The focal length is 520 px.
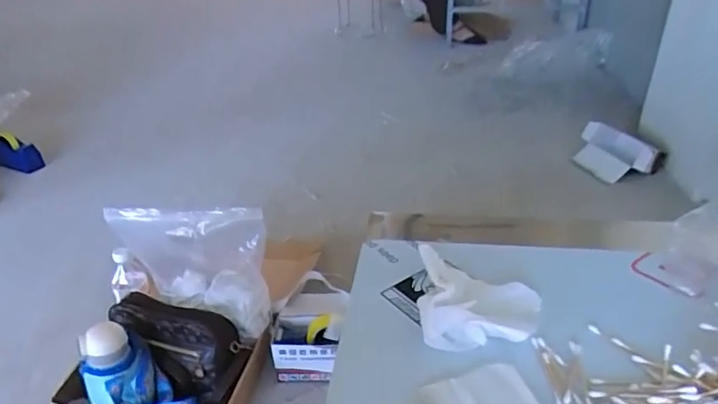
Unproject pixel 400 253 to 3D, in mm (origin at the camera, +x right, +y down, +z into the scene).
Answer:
(47, 58, 587)

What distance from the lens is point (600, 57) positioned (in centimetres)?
243.7

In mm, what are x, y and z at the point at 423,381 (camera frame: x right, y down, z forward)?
(54, 149, 436)

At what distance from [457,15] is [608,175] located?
1473 millimetres

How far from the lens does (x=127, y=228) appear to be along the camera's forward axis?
0.938m

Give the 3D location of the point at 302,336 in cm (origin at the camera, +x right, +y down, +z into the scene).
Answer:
(-10.7, 25.6, 99.7)

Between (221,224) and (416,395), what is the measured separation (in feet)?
1.857

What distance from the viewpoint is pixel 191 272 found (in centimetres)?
104.5

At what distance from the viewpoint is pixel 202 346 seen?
929 mm

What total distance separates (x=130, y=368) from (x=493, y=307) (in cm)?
65.9

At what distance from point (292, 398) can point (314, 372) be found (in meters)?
0.061

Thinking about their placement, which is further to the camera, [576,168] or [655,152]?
[576,168]

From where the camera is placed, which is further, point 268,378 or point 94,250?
point 94,250

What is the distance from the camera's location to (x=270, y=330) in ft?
3.288

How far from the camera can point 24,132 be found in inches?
88.93

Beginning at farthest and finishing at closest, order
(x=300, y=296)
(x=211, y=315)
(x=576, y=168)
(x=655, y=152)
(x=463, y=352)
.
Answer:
(x=576, y=168), (x=655, y=152), (x=300, y=296), (x=211, y=315), (x=463, y=352)

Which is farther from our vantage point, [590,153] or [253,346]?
[590,153]

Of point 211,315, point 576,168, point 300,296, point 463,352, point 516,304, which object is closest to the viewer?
point 463,352

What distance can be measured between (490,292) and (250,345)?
0.608 meters

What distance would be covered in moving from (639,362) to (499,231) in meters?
0.230

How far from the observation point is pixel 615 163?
161.1 centimetres

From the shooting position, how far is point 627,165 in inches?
62.26

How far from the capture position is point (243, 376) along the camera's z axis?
979mm
